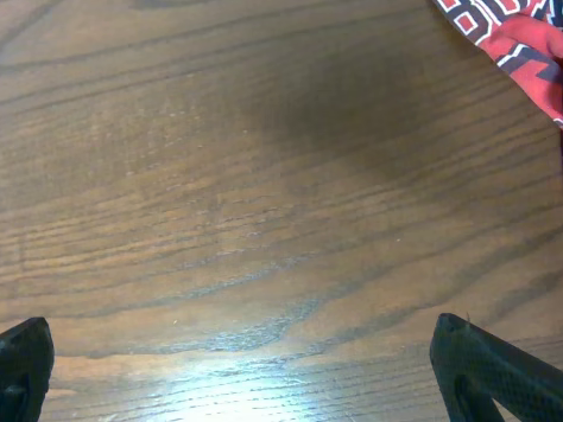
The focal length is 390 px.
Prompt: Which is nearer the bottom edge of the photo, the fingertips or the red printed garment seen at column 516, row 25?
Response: The fingertips are nearer the bottom of the photo than the red printed garment seen at column 516, row 25.

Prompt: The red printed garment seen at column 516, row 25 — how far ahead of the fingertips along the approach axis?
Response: About 0.147m along the axis.

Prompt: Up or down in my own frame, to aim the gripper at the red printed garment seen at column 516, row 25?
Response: Shift up.

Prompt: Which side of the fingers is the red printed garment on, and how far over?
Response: About 0.142m right.

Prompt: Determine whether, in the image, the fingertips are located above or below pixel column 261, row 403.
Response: In the image, the fingertips are above pixel column 261, row 403.

